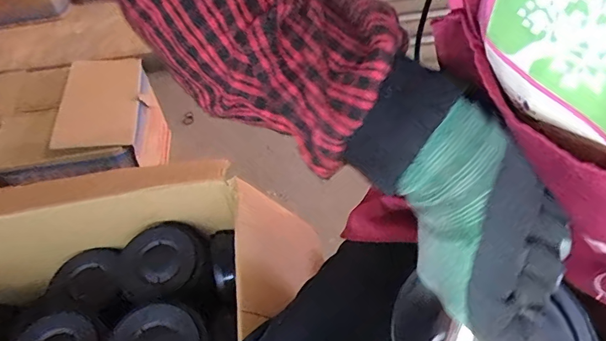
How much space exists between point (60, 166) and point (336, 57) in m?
1.358

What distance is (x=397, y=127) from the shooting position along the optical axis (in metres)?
0.198

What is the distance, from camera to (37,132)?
1.375 m

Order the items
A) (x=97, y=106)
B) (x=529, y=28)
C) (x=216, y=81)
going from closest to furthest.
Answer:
(x=529, y=28) → (x=216, y=81) → (x=97, y=106)

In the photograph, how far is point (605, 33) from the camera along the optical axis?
134 millimetres

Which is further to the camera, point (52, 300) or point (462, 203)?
point (52, 300)

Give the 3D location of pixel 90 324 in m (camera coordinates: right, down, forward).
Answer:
(-0.281, 0.203, 0.582)

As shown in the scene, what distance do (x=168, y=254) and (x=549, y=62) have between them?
0.597 metres

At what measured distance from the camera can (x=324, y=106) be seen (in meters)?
0.195

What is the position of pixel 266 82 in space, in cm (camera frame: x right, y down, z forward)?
(-1.7, -4.2, 20.8)

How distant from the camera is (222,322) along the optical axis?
663mm

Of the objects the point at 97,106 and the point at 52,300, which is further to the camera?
the point at 97,106

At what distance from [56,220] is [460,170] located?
0.666 m

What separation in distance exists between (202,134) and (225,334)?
1.074 metres

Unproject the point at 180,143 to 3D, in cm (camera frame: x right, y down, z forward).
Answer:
(-44.2, -9.6, 158.2)

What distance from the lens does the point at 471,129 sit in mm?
201

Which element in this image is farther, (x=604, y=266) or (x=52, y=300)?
(x=52, y=300)

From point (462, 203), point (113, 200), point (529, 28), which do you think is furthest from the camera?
point (113, 200)

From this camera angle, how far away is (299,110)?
0.679 feet

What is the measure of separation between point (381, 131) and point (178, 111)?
176.3 centimetres

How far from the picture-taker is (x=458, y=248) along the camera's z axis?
0.200 metres

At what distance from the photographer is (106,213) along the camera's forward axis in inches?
26.93

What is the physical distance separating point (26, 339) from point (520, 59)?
2.145 feet
